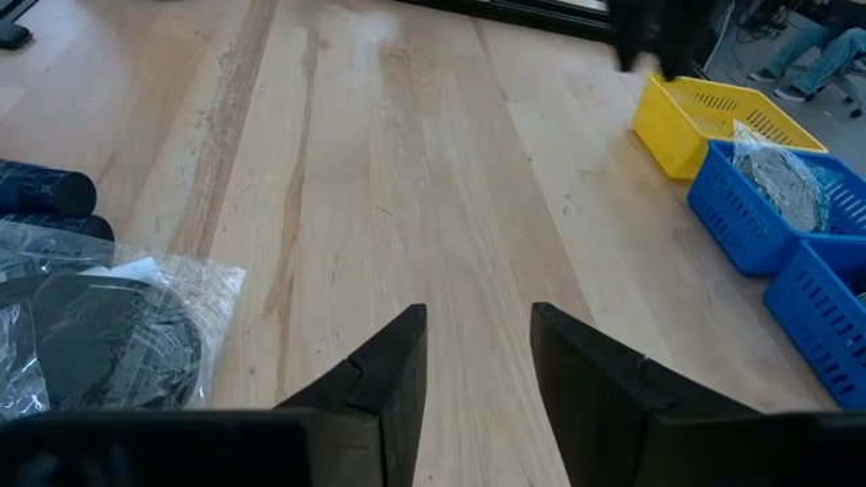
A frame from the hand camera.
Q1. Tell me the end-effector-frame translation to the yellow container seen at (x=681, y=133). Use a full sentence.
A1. From the current fingertip position, the yellow container seen at (x=681, y=133) is reached by moving 21.7 centimeters right, 1.2 centimeters up and 31.8 centimeters forward.

